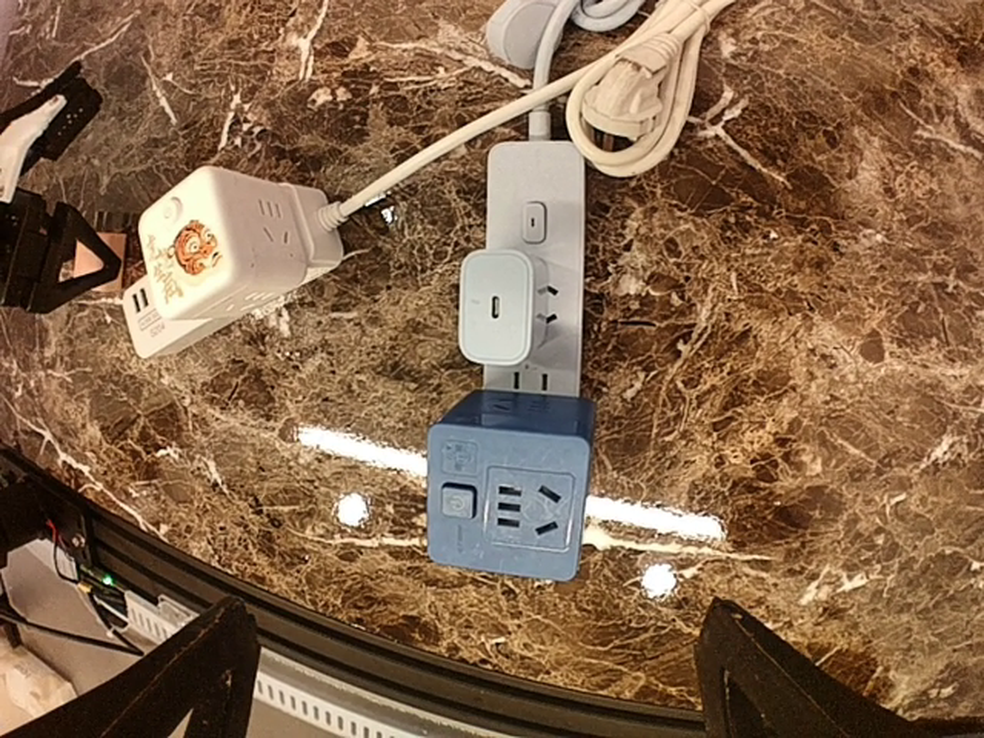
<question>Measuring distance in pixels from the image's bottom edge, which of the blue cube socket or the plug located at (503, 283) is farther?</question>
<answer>the plug</answer>
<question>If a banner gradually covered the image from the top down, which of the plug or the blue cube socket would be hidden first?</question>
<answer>the plug</answer>
